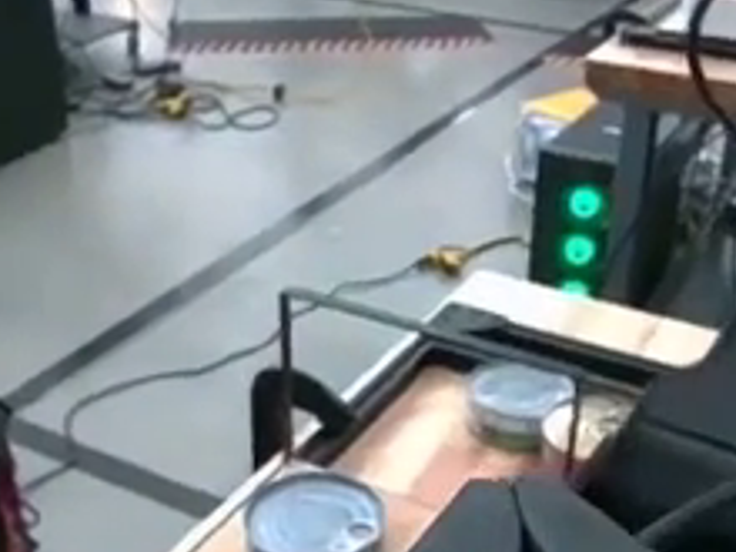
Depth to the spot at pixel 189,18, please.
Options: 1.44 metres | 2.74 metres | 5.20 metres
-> 5.20 metres
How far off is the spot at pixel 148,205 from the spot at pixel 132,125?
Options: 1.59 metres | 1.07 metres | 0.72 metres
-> 0.72 metres
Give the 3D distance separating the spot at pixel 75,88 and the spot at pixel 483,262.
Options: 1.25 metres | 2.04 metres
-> 2.04 metres
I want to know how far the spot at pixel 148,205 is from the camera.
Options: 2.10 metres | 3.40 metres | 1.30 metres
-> 3.40 metres
